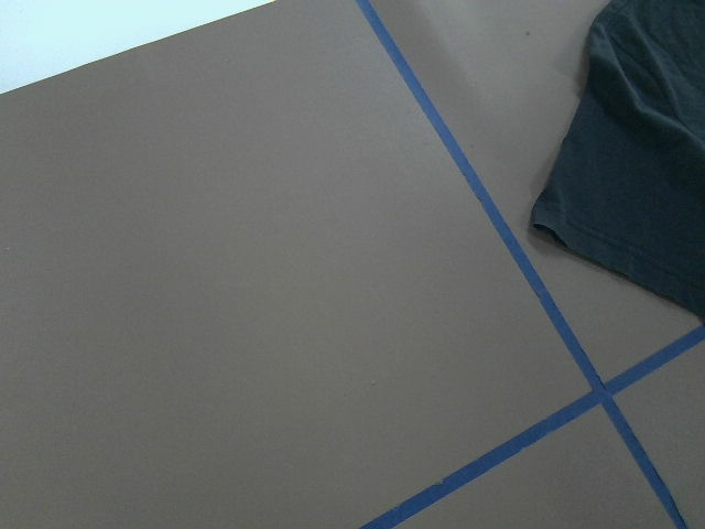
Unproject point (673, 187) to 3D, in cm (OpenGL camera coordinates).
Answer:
(26.3, 6.5, -42.0)

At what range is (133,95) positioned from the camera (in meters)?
0.405

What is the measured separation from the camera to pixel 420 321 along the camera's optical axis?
370 millimetres

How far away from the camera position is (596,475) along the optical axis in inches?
13.75

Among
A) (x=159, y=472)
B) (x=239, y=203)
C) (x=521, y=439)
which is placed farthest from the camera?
(x=239, y=203)

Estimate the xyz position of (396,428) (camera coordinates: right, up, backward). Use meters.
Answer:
(0.029, -0.109, -0.347)

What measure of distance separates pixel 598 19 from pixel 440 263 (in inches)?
10.95

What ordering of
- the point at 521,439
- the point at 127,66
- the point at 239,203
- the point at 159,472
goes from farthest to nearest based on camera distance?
the point at 127,66 > the point at 239,203 > the point at 521,439 > the point at 159,472

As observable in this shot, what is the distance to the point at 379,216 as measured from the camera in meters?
0.391

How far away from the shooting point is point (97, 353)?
1.134 ft

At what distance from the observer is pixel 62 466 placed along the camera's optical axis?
324mm

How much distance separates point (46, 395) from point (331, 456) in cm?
19.1

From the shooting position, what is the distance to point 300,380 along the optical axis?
35.1 centimetres

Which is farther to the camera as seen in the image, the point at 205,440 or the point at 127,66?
the point at 127,66

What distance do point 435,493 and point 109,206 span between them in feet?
1.003

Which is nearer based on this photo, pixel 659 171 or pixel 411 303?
pixel 411 303

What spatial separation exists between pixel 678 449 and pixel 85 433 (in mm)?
403

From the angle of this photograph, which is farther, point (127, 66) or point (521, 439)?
point (127, 66)

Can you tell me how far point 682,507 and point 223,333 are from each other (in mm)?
337

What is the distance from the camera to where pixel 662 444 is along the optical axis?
358mm

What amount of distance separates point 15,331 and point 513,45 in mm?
450

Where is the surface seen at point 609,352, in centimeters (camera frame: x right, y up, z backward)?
(18.8, -6.2, -37.5)

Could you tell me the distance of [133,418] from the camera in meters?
0.336
